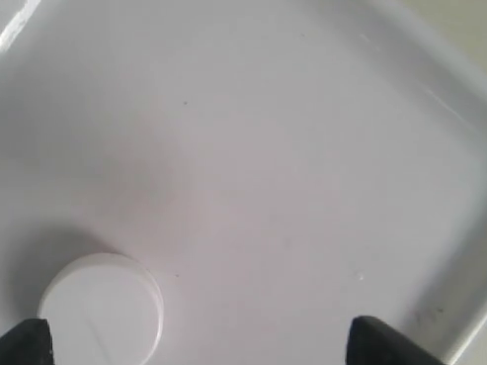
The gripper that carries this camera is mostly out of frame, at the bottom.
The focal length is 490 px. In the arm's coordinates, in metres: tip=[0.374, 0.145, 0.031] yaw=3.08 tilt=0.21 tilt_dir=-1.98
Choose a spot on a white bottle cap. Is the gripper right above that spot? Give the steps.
White bottle cap: at (102, 306)
Going straight down, the gripper lands at: (187, 293)
Error right in the image ~ -0.028 m
Error up in the image ~ -0.001 m
Image right, in the arm's axes = (cos(yaw), sin(yaw)) = (cos(3.08), sin(3.08)) = (-0.998, 0.062)
Image up, in the arm's axes = (-sin(yaw), cos(yaw)) = (-0.062, -0.998)
Move = error right * image right + error up * image up = -0.028 * (-0.998, 0.062) + (-0.001) * (-0.062, -0.998) = (0.028, -0.001) m
Goal = tip + move = (0.374, 0.145) + (0.028, -0.001) = (0.402, 0.144) m
Length of the move = sqrt(0.028**2 + (-0.001)**2) = 0.028 m
Lined up (within 0.02 m)? 0.028 >= 0.02, so no
